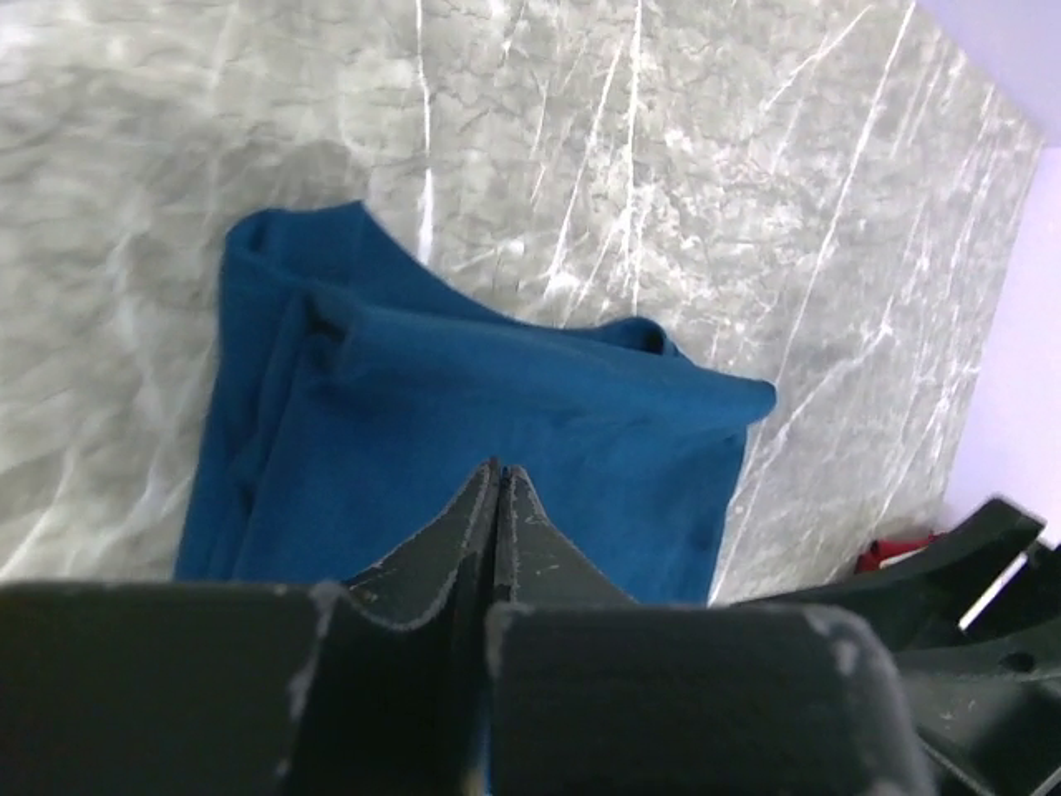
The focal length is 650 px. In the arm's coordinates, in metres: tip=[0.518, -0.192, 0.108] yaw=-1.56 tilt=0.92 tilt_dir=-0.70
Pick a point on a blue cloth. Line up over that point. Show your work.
Blue cloth: pixel (367, 388)
Where the gripper would land: (363, 418)
Offset right in the picture ≈ 0.001 m
Offset up in the picture ≈ 0.009 m
Picture right, in the arm's axes = (cos(yaw), sin(yaw)) = (cos(-1.56), sin(-1.56)) = (0.011, -1.000)
Picture up, in the arm's axes = (-sin(yaw), cos(yaw)) = (1.000, 0.011)
Move = offset right · picture right + offset up · picture up = 0.001 · (0.011, -1.000) + 0.009 · (1.000, 0.011) = (0.009, -0.001) m
Goal = tip + move = (0.518, -0.192) + (0.009, -0.001) = (0.527, -0.193) m
Length of the move = √(0.009² + (-0.001)²) = 0.009 m
Lined up to begin with (within 0.02 m)? 0.009 < 0.02, so yes
